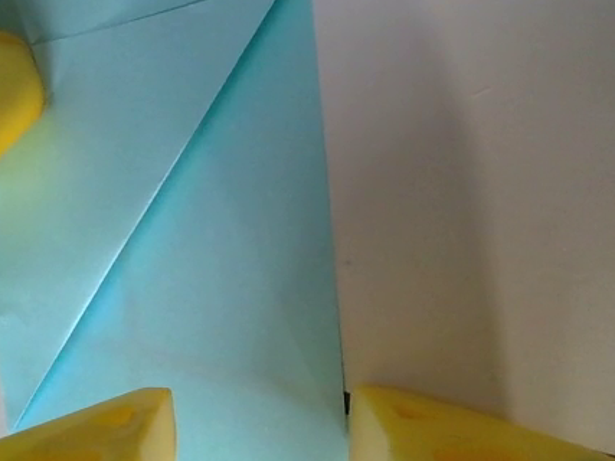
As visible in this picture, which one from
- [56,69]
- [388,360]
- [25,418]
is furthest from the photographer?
[25,418]

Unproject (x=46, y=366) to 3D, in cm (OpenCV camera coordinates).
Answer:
(-6.7, 3.5, 14.1)

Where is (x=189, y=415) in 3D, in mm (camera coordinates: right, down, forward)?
(-24, 38, 117)

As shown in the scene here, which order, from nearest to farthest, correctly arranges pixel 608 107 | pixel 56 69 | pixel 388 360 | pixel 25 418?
1. pixel 608 107
2. pixel 388 360
3. pixel 56 69
4. pixel 25 418

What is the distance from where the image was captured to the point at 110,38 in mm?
107

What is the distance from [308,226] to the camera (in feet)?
0.30

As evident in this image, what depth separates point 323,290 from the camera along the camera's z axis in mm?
94

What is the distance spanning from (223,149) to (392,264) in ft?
0.12

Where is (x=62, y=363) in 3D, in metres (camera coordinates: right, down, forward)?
(-0.061, 0.033, 0.137)

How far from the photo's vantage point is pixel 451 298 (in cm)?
8.3

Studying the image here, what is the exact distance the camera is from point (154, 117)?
10.5 cm

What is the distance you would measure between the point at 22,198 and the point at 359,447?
0.319ft

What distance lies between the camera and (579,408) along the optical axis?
0.08m

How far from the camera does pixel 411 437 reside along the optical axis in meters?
0.07

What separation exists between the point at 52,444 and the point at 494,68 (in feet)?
0.24

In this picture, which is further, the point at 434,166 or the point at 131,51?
the point at 131,51

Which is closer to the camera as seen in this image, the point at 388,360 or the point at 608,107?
the point at 608,107

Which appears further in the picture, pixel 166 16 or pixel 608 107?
pixel 166 16

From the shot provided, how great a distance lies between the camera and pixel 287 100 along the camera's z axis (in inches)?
3.53

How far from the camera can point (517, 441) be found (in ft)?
0.24

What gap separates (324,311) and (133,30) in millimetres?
63

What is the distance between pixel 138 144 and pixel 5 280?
0.07 m

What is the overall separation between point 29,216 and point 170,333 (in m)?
0.05
